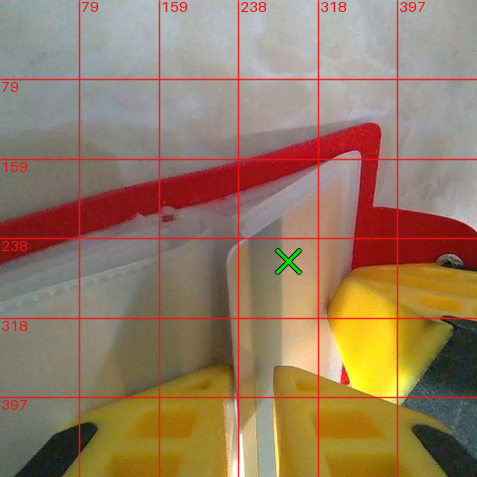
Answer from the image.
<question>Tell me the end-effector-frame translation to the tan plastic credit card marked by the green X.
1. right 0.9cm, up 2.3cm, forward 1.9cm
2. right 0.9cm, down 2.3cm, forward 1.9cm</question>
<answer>1</answer>
